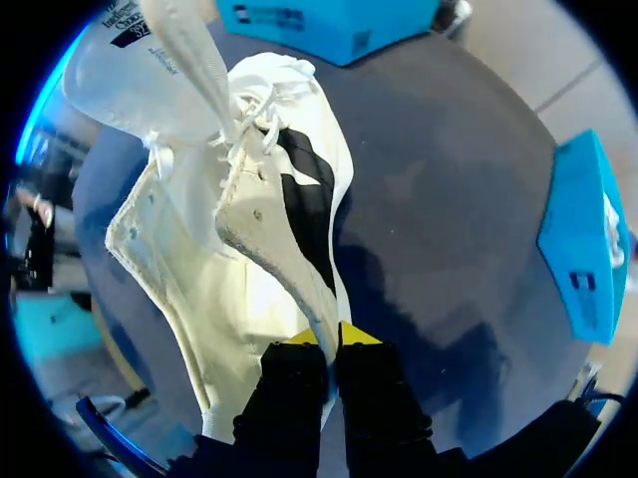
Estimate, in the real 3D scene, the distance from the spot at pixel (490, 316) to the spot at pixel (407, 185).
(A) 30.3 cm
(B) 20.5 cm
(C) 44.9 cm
B
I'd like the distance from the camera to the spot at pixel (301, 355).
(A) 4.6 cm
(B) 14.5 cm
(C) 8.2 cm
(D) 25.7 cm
C
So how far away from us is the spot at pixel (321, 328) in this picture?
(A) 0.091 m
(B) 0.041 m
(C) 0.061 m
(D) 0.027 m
A
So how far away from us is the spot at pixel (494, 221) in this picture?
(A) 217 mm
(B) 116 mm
A
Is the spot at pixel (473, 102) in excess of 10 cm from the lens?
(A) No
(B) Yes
B
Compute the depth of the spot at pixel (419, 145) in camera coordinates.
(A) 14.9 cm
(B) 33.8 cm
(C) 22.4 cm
C
